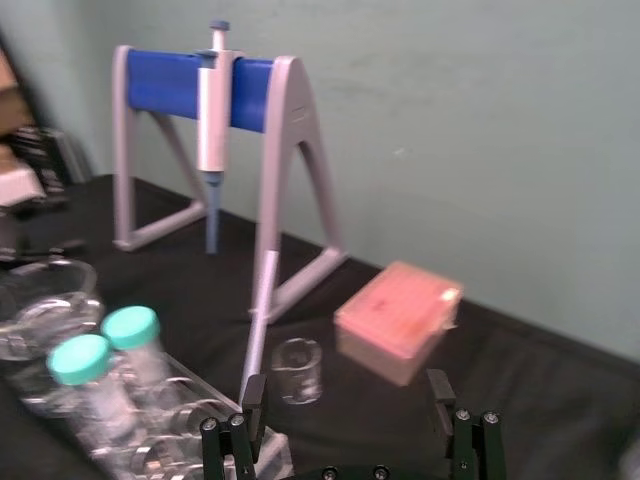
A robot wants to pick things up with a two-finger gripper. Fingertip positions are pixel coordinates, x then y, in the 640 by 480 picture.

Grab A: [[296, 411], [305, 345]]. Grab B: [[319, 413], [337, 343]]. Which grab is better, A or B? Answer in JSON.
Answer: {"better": "A", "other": "blocked"}

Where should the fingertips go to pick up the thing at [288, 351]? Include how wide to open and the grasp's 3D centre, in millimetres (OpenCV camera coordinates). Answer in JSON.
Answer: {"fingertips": [[296, 403], [329, 367]], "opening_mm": 48, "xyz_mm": [-9, 126, 357]}

